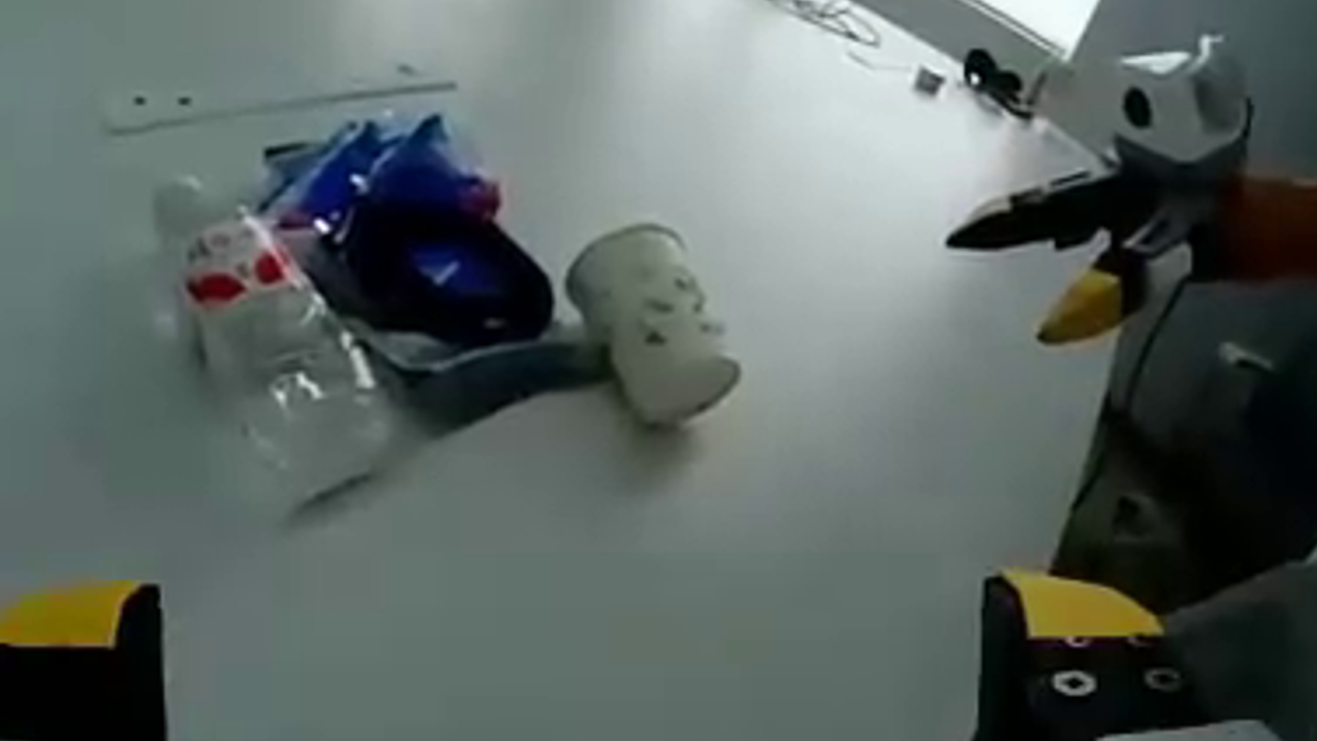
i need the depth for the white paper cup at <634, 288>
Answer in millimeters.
349mm
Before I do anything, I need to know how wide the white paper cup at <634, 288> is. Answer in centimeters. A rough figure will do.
5cm
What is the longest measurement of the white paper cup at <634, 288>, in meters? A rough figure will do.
0.10m
